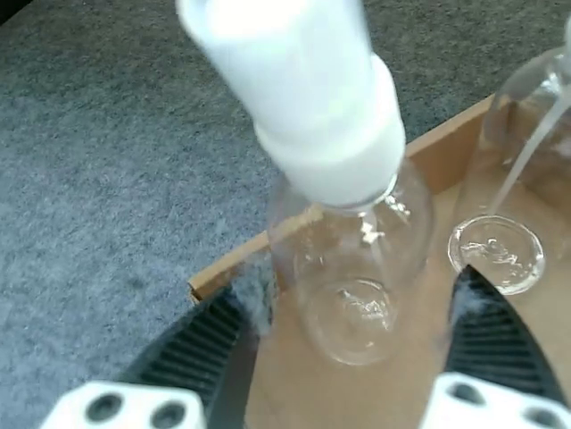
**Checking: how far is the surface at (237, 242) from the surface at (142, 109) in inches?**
Approx. 4.9 in.

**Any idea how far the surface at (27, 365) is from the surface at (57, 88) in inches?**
Approx. 7.8 in.

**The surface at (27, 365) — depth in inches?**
Approx. 7.2 in.

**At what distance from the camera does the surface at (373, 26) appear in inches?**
Approx. 10.3 in.

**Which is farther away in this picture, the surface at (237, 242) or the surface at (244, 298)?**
The surface at (237, 242).

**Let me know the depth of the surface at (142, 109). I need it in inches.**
Approx. 10.3 in.

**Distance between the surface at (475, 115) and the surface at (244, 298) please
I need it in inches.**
Approx. 4.6 in.

